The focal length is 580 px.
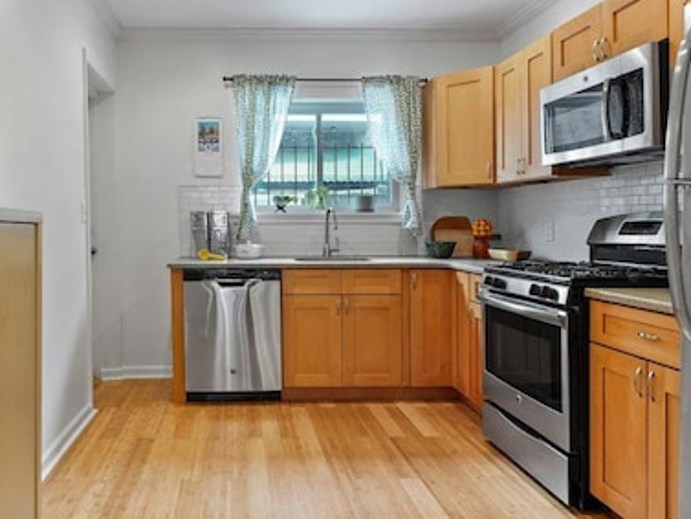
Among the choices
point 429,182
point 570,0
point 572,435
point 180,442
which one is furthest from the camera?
point 429,182

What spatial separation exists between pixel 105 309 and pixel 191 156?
131 centimetres

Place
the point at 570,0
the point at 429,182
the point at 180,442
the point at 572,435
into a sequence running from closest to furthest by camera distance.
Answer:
1. the point at 572,435
2. the point at 180,442
3. the point at 570,0
4. the point at 429,182

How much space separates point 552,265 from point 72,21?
2.96 metres

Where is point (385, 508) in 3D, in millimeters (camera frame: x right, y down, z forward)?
(145, 993, 2478)

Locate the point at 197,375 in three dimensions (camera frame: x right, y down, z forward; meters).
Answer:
(-0.97, 0.75, 3.74)

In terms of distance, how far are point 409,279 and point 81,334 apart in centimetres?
209

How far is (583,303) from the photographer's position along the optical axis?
2516mm

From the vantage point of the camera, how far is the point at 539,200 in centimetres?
416

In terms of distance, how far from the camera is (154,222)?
423 cm

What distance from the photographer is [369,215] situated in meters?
4.52

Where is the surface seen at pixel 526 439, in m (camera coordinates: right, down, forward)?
(0.80, 0.80, 2.86)

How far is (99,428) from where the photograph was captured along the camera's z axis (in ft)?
10.6

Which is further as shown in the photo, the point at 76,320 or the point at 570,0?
the point at 570,0

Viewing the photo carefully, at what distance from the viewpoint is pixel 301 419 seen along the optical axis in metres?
3.56

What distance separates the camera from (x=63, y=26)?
282 centimetres

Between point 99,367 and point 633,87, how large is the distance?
12.3 ft

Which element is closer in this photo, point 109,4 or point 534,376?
point 534,376

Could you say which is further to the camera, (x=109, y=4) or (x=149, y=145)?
(x=149, y=145)

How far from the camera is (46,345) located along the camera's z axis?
8.59 ft

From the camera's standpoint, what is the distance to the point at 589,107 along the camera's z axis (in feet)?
9.36

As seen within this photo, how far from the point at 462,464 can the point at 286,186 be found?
2395mm

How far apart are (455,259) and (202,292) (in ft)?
6.14
